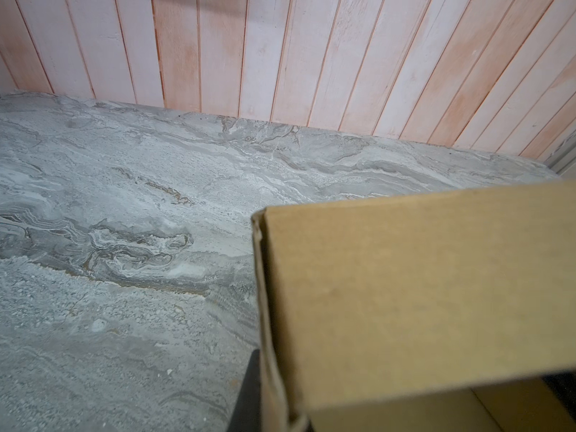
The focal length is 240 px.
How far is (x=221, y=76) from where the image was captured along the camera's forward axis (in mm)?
430

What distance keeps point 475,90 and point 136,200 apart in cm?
64.0

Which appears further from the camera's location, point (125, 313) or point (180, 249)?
point (180, 249)

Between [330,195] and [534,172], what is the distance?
1.740 feet

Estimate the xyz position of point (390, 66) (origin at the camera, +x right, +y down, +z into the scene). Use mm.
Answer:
(183, -254, 467)

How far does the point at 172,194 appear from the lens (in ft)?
0.983

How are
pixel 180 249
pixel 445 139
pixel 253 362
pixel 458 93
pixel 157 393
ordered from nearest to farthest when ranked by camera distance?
pixel 253 362 < pixel 157 393 < pixel 180 249 < pixel 458 93 < pixel 445 139

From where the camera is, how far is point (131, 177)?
0.303 meters

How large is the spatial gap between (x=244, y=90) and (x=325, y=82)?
0.503 ft

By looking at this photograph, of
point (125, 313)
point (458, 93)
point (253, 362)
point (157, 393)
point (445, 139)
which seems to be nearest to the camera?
point (253, 362)

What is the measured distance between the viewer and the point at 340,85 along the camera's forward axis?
473 mm

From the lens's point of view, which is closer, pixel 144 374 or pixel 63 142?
pixel 144 374

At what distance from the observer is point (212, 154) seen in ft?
1.228

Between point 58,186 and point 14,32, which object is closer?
point 58,186

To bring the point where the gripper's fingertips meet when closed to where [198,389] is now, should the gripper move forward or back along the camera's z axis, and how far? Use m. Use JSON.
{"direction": "forward", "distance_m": 0.083}

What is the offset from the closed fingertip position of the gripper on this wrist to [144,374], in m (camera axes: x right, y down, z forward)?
(-0.100, 0.059, 0.080)

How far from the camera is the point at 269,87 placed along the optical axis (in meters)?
0.455

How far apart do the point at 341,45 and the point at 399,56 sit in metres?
0.109

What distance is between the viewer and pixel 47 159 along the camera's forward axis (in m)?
0.292

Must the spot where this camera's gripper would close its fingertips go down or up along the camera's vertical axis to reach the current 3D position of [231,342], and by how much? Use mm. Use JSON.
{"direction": "down", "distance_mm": 49}

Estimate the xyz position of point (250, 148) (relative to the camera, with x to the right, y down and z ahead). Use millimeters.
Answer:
(-66, -106, 409)

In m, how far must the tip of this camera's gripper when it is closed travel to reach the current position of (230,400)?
0.119

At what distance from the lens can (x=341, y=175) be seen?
1.353 ft

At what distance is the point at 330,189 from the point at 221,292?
0.224m

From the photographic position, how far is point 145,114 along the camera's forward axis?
0.410 m

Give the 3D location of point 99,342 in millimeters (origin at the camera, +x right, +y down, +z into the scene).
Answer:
(-150, 94, 178)
